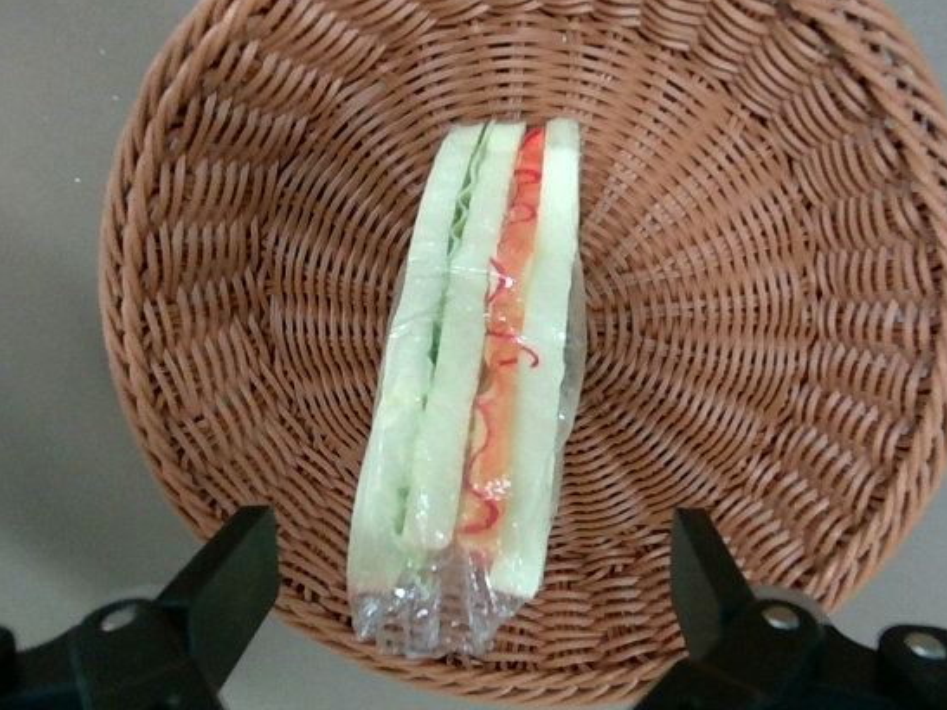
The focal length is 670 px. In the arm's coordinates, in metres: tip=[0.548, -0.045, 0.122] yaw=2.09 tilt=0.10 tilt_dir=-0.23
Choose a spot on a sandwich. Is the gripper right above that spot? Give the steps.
Sandwich: at (475, 380)
Going straight down, the gripper lands at: (480, 515)
Gap right in the image ≈ -0.003 m
Gap up in the image ≈ 0.026 m
Image right, in the arm's axes = (cos(yaw), sin(yaw)) = (cos(2.09), sin(2.09)) = (-0.496, 0.868)
Image up, in the arm's axes = (-sin(yaw), cos(yaw)) = (-0.868, -0.496)
Move = gap right × image right + gap up × image up = -0.003 × (-0.496, 0.868) + 0.026 × (-0.868, -0.496) = (-0.021, -0.015) m
Goal = tip + move = (0.548, -0.045) + (-0.021, -0.015) = (0.527, -0.060) m
Length of the move = √((-0.021)² + (-0.015)²) = 0.026 m
Lined up (within 0.02 m)? 0.026 ≥ 0.02, so no
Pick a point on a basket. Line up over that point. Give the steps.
Basket: at (804, 158)
Going straight down, the gripper lands at: (480, 515)
Gap right in the image ≈ 0.104 m
Gap up in the image ≈ 0.082 m
Image right, in the arm's axes = (cos(yaw), sin(yaw)) = (cos(2.09), sin(2.09)) = (-0.496, 0.868)
Image up, in the arm's axes = (-sin(yaw), cos(yaw)) = (-0.868, -0.496)
Move = gap right × image right + gap up × image up = 0.104 × (-0.496, 0.868) + 0.082 × (-0.868, -0.496) = (-0.123, 0.050) m
Goal = tip + move = (0.548, -0.045) + (-0.123, 0.050) = (0.425, 0.005) m
Length of the move = √((-0.123)² + 0.050²) = 0.133 m
Already lined up (within 0.02 m)? 0.133 ≥ 0.02, so no
